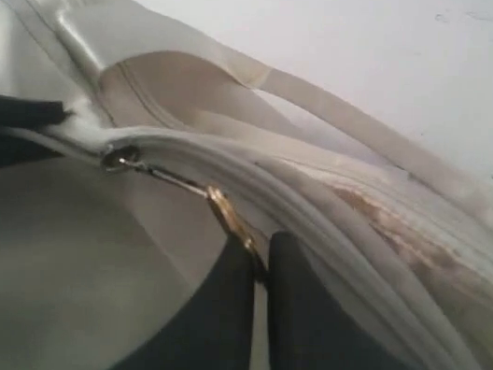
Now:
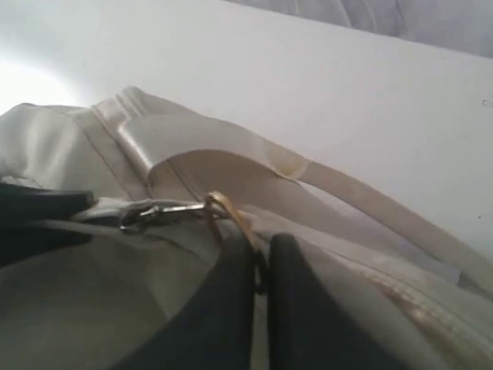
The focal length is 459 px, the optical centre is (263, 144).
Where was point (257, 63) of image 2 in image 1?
out of view
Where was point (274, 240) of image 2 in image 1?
on the gripper
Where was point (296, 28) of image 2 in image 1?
out of view
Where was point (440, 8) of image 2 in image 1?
out of view
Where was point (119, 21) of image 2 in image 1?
out of view
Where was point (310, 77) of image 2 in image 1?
out of view
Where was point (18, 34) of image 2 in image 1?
out of view
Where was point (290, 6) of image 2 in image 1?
out of view
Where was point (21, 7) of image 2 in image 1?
out of view
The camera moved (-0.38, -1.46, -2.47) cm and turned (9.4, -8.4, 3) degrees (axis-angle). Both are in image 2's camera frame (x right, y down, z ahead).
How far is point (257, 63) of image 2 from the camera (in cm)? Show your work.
Same point in image 1: out of view, so can't triangulate
Depth ≈ 49.0 cm
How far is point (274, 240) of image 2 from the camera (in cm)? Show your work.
Same point in image 1: it moves with the camera, so can't triangulate
Depth ≈ 11.1 cm
